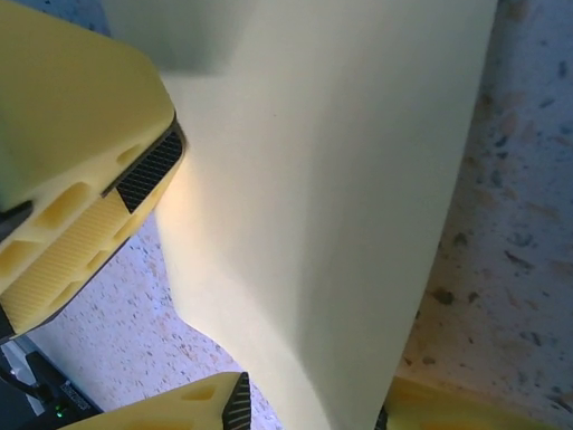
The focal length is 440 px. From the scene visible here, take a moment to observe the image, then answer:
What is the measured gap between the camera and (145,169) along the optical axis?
110mm

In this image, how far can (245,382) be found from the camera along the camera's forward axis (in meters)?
0.086

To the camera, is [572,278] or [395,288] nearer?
[572,278]

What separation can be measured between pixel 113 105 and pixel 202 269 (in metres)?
0.065

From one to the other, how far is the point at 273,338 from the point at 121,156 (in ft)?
0.211

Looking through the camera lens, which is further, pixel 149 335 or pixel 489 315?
pixel 149 335

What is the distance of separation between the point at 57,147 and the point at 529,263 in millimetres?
71

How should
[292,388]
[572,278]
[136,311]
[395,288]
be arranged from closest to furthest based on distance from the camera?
[572,278]
[395,288]
[292,388]
[136,311]

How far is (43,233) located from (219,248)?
5.2 cm

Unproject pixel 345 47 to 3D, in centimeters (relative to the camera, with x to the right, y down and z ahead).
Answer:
(1.0, -2.7, 7.1)

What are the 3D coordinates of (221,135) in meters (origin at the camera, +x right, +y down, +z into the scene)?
(-0.015, -0.018, 0.101)

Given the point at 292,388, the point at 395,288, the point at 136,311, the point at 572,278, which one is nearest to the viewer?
the point at 572,278

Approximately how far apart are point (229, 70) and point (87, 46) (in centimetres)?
2.7

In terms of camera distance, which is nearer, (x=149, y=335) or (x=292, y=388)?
(x=292, y=388)

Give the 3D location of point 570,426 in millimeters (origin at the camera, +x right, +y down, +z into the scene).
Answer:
(47, 35, 69)

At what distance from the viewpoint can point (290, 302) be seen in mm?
106

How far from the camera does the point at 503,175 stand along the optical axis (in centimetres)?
6.2

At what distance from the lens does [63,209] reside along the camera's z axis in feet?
0.243

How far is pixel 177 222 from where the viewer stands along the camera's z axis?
129 mm

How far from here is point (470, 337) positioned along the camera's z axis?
0.076 metres

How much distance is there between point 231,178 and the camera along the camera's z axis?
0.341 ft

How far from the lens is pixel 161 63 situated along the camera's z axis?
10.6cm
